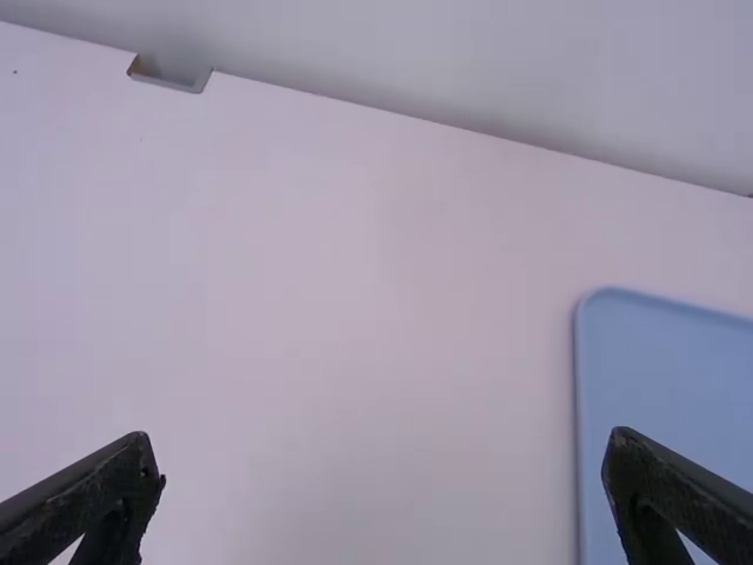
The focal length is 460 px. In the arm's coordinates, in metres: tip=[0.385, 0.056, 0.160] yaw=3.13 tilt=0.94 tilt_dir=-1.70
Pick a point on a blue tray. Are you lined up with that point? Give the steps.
Blue tray: pixel (662, 365)
Where the gripper would land if it went straight down: (330, 502)
Offset right in the picture ≈ 0.239 m
Offset up in the picture ≈ 0.093 m
Picture right, in the arm's axes = (cos(yaw), sin(yaw)) = (cos(3.13), sin(3.13)) = (-1.000, 0.012)
Picture up, in the arm's axes = (-sin(yaw), cos(yaw)) = (-0.012, -1.000)
Move = offset right × picture right + offset up × picture up = 0.239 × (-1.000, 0.012) + 0.093 × (-0.012, -1.000) = (-0.240, -0.090) m
Target = tip + move = (0.385, 0.056) + (-0.240, -0.090) = (0.145, -0.034) m
Distance to move = √((-0.240)² + (-0.090)²) = 0.256 m
Lined up (within 0.02 m)? 0.256 ≥ 0.02, so no
